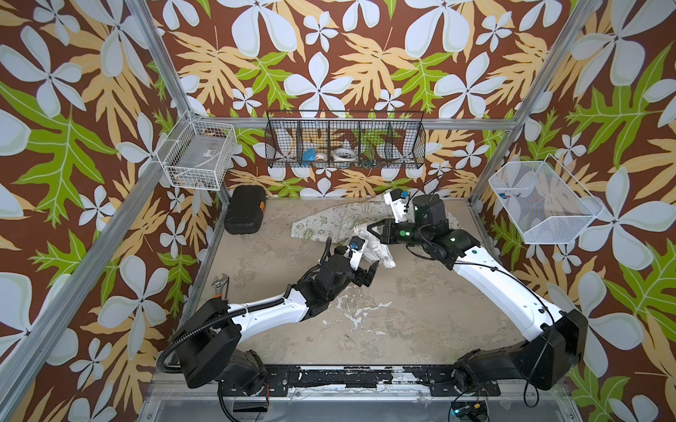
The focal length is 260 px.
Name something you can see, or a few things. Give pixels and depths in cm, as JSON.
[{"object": "black tool case", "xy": [246, 206], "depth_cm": 112.4}]
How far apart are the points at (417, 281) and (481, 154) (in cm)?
60.6
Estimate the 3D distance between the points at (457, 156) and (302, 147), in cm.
65.3
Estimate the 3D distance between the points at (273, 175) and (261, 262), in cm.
40.8
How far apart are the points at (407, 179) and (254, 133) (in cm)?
68.4
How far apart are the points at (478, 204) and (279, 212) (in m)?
0.956
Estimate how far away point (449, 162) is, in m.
1.115
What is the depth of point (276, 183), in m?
1.201
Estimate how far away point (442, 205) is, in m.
0.574
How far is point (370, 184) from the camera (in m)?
1.211
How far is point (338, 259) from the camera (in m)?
0.626
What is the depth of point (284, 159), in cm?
111.2
